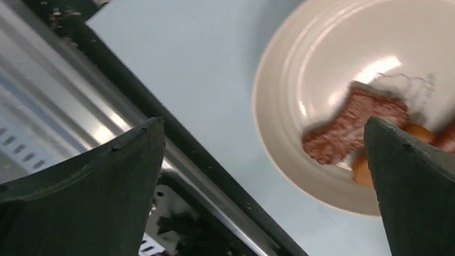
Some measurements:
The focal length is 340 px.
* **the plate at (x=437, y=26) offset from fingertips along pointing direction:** 0.08 metres
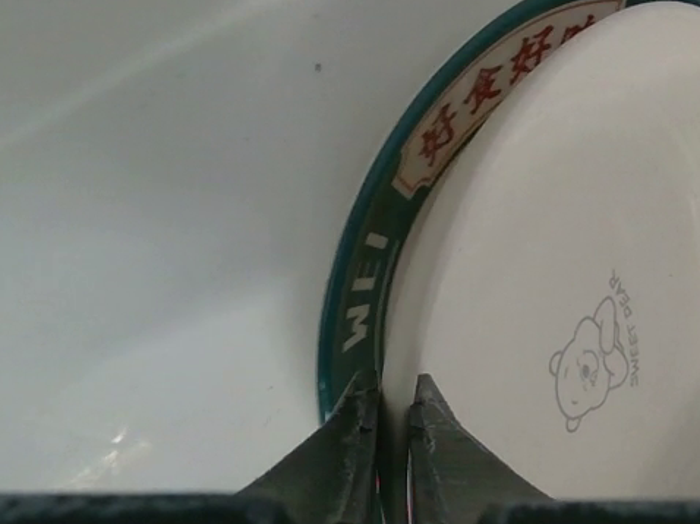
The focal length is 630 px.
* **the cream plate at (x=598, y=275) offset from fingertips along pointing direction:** 0.05 metres
